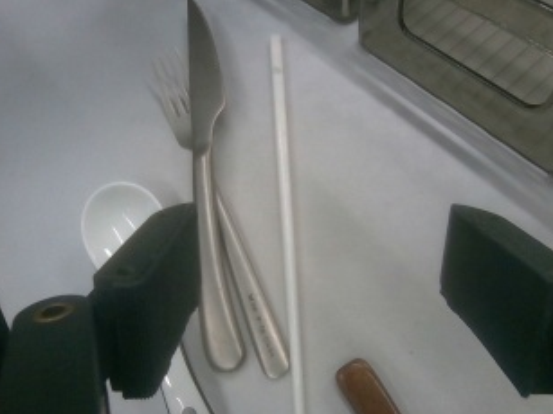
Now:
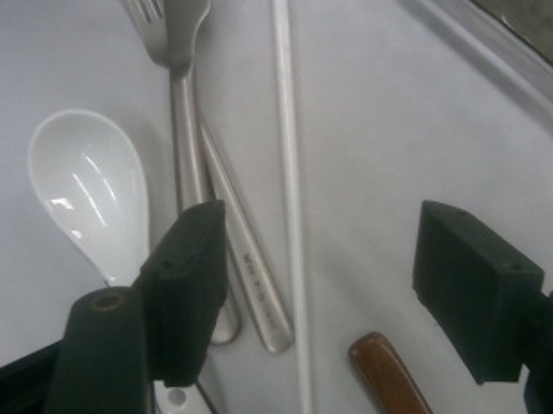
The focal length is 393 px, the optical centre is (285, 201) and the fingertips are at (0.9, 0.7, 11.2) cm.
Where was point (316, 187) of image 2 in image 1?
[309, 239]
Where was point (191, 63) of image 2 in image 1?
[209, 145]
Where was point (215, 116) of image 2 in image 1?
[227, 185]
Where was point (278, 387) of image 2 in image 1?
[276, 409]
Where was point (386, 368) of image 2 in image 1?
[368, 389]
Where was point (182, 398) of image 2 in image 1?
out of view
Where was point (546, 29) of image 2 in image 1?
[488, 111]
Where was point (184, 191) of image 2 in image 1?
[201, 244]
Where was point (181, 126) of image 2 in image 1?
[199, 193]
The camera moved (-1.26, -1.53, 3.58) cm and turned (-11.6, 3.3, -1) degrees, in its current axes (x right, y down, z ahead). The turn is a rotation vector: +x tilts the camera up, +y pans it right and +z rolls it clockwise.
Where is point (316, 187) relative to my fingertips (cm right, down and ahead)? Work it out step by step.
Match in image 1: (309, 239)
Lens distortion: small
Without the rotation = (309, 239) rotated by (11.6, -3.3, 1) degrees = (286, 159)
Parallax in x = 286 − 316 = -30 px
Pixels from centre = 286 − 285 = 1 px
Depth = (focal length × move right − pixels from centre × move ahead) ÷ parallax = (393 × (-1.26) − 1 × 3.58) ÷ (-30) = (-495.18 − 3.58) ÷ (-30) = -498.76 ÷ (-30) = 16.6 cm
Right of the camera = (x − centre x) × depth ÷ focal length = (316 − 285) × 16.6 ÷ 393 = 1.3 cm
Down from the camera = (y − centre y) × depth ÷ focal length = (187 − 201) × 16.6 ÷ 393 = -0.6 cm
From the fingertips = (right, down, depth) − fingertips = (1.3, -0.6, 16.6) − (0.9, 0.7, 11.2) = (0.4, -1.3, 5.4) cm
Between the fingers? no
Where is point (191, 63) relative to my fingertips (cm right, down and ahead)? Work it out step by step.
Match in image 1: (209, 145)
Lens distortion: small
Without the rotation = (209, 145) rotated by (11.6, -3.3, 1) degrees = (182, 57)
Parallax in x = 182 − 191 = -9 px, too small to triangulate
Depth by eye ≈ 16.4 cm
Right of the camera = (x − centre x) × depth ÷ focal length = (191 − 285) × 16.4 ÷ 393 = -3.9 cm
Down from the camera = (y − centre y) × depth ÷ focal length = (63 − 201) × 16.4 ÷ 393 = -5.8 cm
From the fingertips = (right, down, depth) − fingertips = (-3.9, -5.8, 16.4) − (0.9, 0.7, 11.2) = (-4.8, -6.5, 5.2) cm
Between the fingers? no
